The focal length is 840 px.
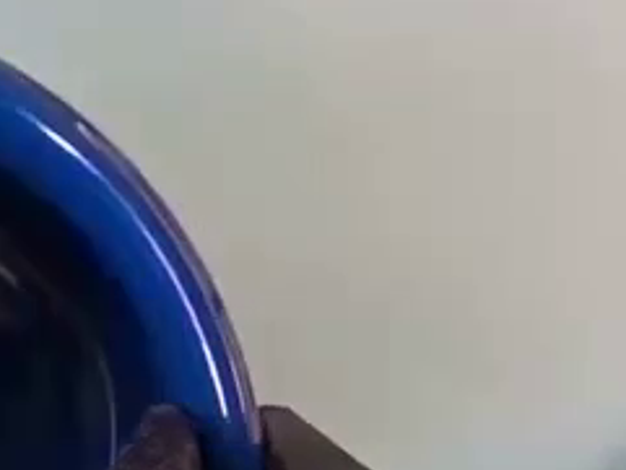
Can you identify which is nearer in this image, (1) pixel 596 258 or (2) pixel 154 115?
(2) pixel 154 115

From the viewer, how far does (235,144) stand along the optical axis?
0.20m

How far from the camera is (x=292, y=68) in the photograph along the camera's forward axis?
8.45 inches

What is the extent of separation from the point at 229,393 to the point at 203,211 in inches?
4.39

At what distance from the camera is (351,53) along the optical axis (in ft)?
0.74

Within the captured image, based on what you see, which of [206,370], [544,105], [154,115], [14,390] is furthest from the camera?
[544,105]

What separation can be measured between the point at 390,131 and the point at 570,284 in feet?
0.23

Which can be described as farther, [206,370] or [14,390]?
[14,390]

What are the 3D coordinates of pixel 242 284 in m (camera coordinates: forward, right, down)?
(0.200, -0.017, 0.012)

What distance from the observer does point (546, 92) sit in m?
0.26

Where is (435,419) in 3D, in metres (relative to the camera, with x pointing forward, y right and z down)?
(0.224, 0.030, 0.048)

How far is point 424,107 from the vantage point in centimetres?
23.4

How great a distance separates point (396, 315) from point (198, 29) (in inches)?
3.40

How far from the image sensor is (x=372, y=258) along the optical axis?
0.22 m

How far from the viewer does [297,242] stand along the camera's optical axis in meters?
0.21

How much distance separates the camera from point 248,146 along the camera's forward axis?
206 millimetres

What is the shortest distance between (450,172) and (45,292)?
134mm

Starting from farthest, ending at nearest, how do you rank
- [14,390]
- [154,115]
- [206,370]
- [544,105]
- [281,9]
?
[544,105]
[281,9]
[154,115]
[14,390]
[206,370]

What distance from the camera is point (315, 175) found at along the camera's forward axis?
21.4cm

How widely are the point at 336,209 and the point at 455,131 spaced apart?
0.144 feet

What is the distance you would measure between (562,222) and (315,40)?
0.292 ft

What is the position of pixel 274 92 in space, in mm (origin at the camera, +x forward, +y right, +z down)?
(211, -11, -35)
